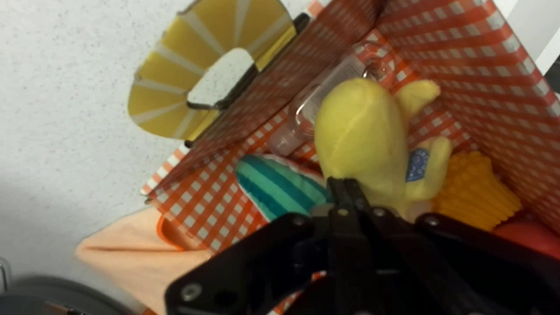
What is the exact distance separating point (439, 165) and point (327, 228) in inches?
4.09

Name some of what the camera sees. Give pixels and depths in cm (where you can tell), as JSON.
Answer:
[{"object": "clear bottle", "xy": [315, 96]}, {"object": "orange ribbed toy", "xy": [476, 190], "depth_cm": 23.5}, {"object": "striped green watermelon plush", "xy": [280, 184]}, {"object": "peach cloth", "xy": [144, 258], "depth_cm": 33.3}, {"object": "yellow plush", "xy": [360, 127], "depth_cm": 15.7}]

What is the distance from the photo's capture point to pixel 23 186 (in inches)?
13.21

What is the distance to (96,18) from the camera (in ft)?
0.79

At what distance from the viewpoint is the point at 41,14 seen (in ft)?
0.81

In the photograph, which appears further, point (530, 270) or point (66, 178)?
point (66, 178)

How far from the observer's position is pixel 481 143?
0.22 m

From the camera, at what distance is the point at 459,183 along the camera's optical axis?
23.4 centimetres

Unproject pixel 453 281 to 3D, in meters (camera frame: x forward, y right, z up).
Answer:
(0.082, 0.044, -0.031)

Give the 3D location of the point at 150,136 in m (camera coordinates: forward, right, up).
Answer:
(0.281, -0.114, 0.019)

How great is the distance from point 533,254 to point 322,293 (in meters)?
0.07

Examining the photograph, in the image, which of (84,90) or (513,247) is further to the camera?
(84,90)

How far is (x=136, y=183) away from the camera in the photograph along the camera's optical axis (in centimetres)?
30.7

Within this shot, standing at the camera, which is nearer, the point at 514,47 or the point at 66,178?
the point at 514,47

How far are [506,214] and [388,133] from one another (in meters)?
0.15

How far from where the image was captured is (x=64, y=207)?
339mm

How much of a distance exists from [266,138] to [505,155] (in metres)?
0.16

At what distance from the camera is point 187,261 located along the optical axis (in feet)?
1.06
